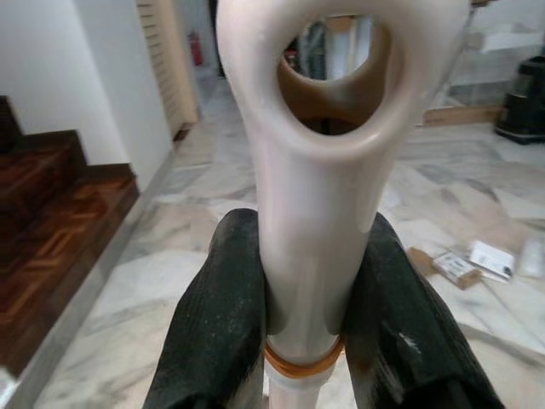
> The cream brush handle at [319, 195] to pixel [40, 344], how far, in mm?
1124 millimetres.
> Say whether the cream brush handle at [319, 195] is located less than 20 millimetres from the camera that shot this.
No.
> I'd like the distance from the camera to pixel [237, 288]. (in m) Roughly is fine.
0.06 metres.
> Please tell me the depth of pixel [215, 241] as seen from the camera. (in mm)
76 millimetres.
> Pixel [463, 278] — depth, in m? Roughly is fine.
1.05 metres.
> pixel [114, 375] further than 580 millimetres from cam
Yes.
